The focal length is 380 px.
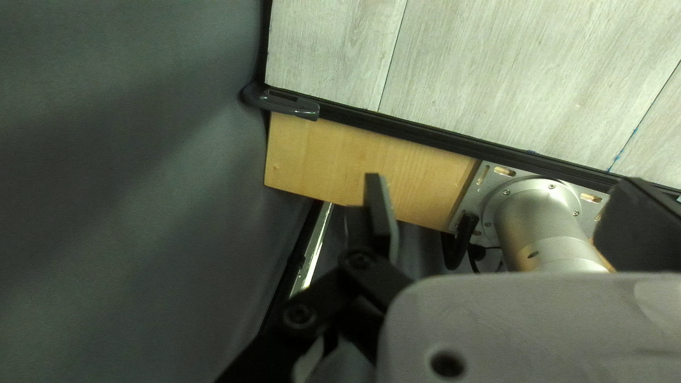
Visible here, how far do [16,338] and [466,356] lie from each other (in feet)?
0.909

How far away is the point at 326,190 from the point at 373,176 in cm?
44.1

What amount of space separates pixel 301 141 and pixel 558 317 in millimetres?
490

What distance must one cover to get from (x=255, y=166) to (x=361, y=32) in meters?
0.231

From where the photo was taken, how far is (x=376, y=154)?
1.756 feet

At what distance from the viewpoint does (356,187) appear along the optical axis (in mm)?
569

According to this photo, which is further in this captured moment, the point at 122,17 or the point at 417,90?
the point at 417,90

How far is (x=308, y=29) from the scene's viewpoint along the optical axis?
0.466 metres

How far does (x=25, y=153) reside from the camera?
0.221m

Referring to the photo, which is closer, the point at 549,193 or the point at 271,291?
the point at 549,193

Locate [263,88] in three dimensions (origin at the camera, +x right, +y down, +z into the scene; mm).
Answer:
(-98, -135, 501)

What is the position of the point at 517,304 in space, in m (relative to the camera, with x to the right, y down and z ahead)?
(0.035, 0.022, 0.075)

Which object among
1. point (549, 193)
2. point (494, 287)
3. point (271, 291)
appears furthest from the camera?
point (271, 291)

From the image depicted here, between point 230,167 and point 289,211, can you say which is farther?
point 289,211

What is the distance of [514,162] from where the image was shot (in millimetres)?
501

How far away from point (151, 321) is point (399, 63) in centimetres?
39.0

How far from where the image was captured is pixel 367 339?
108mm

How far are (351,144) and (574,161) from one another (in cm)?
29.1

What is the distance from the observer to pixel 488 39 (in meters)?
0.441

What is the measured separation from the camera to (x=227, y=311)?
1.639ft

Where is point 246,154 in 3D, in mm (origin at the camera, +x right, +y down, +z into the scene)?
(-123, -50, 514)

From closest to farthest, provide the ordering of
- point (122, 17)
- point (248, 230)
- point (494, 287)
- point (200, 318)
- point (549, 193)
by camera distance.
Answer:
point (494, 287) < point (122, 17) < point (200, 318) < point (549, 193) < point (248, 230)

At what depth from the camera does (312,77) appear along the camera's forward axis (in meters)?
0.494
